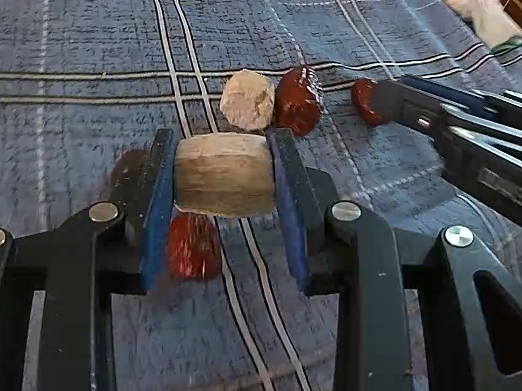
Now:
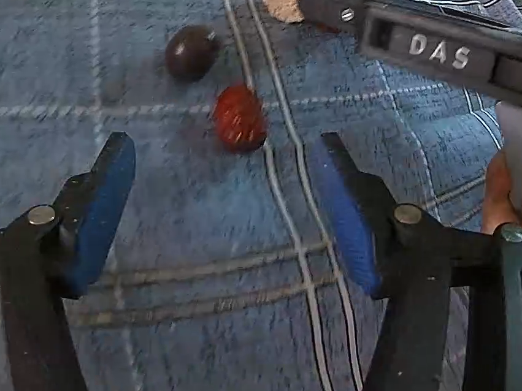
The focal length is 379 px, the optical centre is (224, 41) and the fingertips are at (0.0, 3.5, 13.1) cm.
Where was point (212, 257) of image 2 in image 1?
[168, 387]
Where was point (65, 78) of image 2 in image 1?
[11, 204]
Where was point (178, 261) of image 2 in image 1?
out of view
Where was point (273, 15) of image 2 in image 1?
[232, 124]
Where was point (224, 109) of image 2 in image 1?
[177, 241]
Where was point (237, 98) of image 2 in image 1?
[189, 230]
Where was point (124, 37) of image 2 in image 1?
[70, 159]
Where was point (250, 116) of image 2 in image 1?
[202, 250]
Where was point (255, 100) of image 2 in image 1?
[209, 229]
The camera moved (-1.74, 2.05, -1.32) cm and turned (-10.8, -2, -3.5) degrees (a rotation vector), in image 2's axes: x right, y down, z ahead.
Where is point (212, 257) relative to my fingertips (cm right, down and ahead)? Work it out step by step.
Same point in image 1: (168, 387)
Lens distortion: too large to triangulate
Depth ~ 12.3 cm
Right of the camera ~ -0.4 cm
Down from the camera ~ 7.9 cm
Offset = (right, down, depth) - fingertips = (-0.4, 7.9, 12.3) - (0.0, 3.5, 13.1) = (-0.4, 4.4, -0.8) cm
Would closing now pinch that exact spot? no
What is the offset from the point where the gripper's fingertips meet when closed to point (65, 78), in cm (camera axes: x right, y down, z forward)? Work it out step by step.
Same point in image 1: (11, 204)
Lens distortion: too large to triangulate
Depth ~ 15.1 cm
Right of the camera ~ -6.8 cm
Down from the camera ~ 1.6 cm
Offset = (right, down, depth) - fingertips = (-6.8, 1.6, 15.1) - (0.0, 3.5, 13.1) = (-6.8, -1.9, 2.0) cm
Would closing now pinch that exact spot? no
